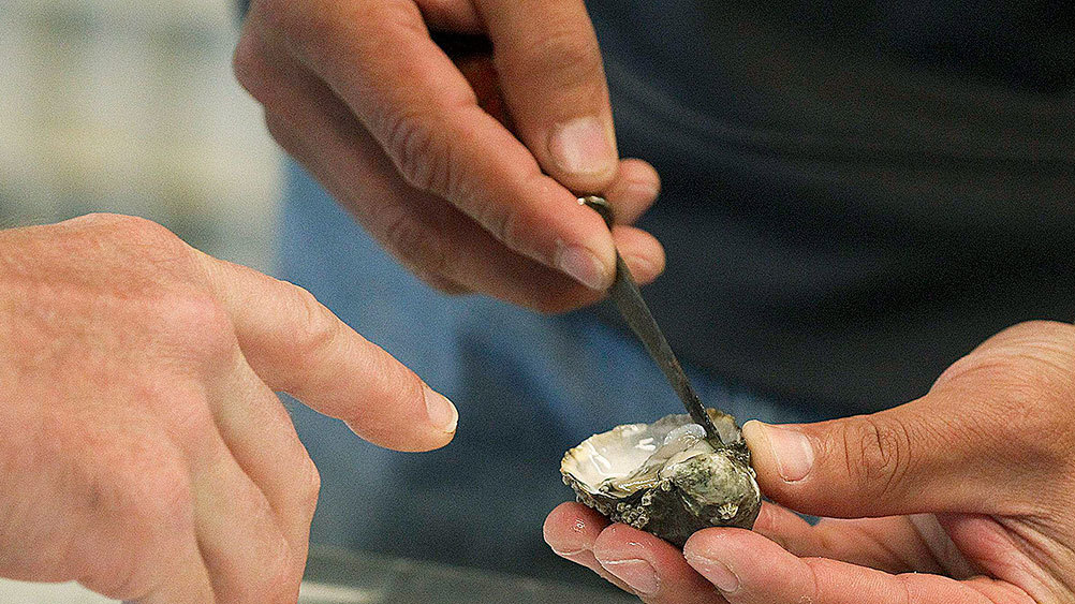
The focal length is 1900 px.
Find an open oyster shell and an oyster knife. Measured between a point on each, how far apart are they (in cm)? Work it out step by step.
Open oyster shell: pixel (666, 475), depth ≈ 49.7 cm
Oyster knife: pixel (651, 332), depth ≈ 55.0 cm
Gap across the image ≈ 4.1 cm
Depth gap = 55.0 - 49.7 = 5.3 cm
Straight-line distance = √(gap across the image² + depth gap²) = √(4.1² + 5.3²) = 6.7 cm
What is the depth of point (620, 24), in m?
0.728
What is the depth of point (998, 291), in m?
0.717
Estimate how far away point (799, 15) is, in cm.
70.8
